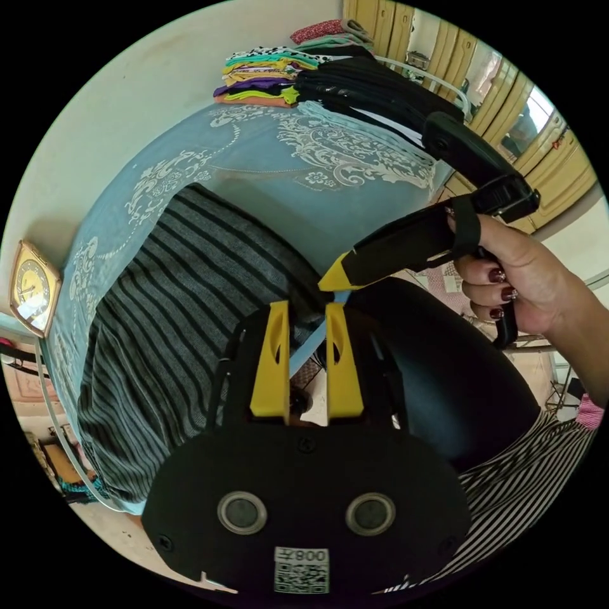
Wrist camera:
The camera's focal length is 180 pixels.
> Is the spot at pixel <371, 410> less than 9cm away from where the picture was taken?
yep
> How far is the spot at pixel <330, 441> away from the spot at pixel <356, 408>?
roughly 2.0cm
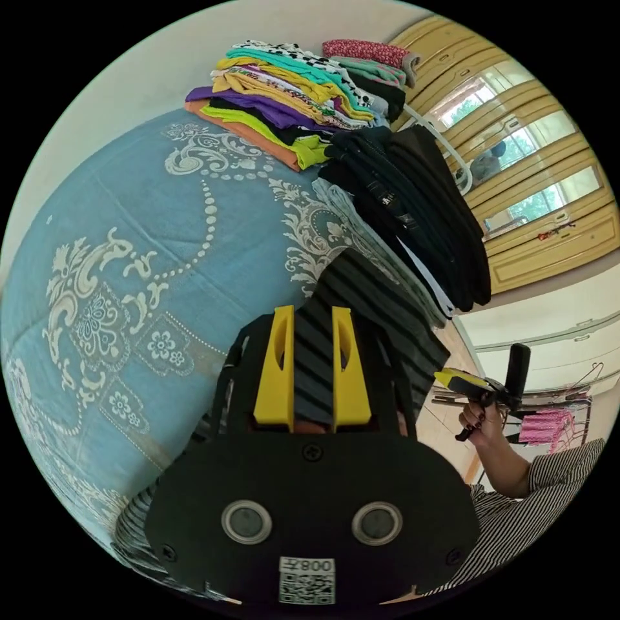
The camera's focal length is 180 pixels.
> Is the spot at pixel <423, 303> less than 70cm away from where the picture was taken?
yep
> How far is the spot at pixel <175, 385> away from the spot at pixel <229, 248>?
roughly 28.4cm
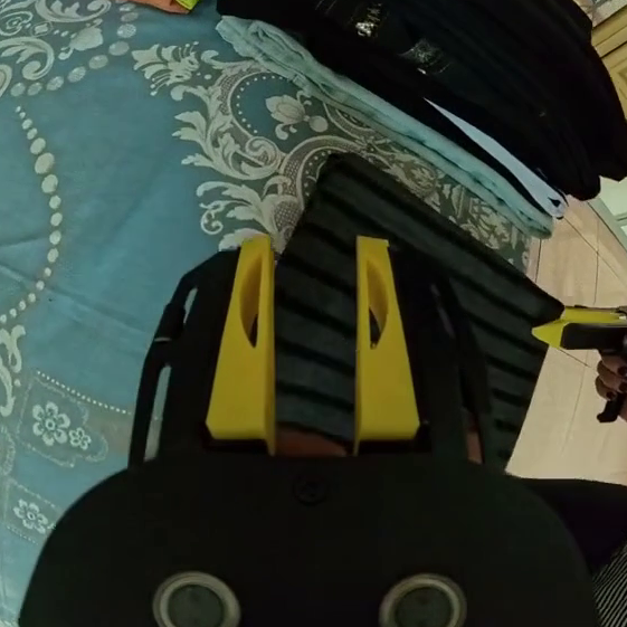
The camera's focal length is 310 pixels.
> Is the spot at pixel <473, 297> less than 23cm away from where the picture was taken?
nope
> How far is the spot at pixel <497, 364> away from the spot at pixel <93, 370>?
roughly 52.9cm
